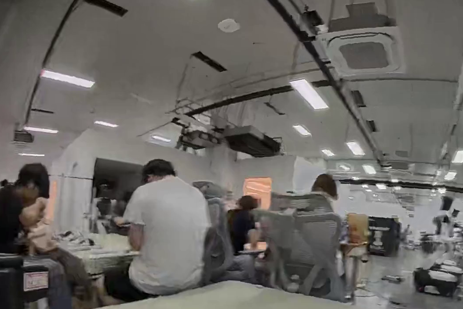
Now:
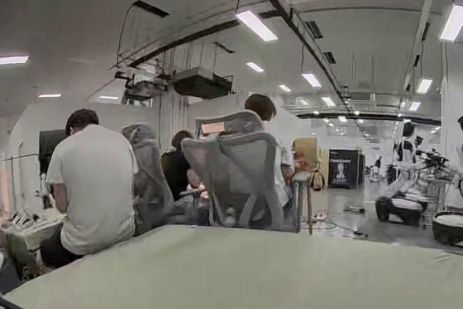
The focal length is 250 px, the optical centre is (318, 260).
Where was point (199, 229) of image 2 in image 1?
[265, 290]
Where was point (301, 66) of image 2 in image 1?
[346, 134]
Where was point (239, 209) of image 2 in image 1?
[303, 277]
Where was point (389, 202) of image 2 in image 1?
[426, 274]
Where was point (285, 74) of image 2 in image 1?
[330, 140]
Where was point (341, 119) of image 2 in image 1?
[380, 185]
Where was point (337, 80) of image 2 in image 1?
[378, 148]
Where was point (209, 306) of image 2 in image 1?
out of view
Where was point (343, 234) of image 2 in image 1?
[382, 303]
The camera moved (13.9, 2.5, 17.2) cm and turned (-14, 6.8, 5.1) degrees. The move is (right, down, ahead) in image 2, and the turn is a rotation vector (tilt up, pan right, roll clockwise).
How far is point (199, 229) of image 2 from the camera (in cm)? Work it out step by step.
In image 1: (265, 290)
Lens distortion: too large to triangulate
Depth ≈ 117.9 cm
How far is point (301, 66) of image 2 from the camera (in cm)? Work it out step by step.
In image 1: (346, 134)
Lens distortion: too large to triangulate
Depth ≈ 586.1 cm
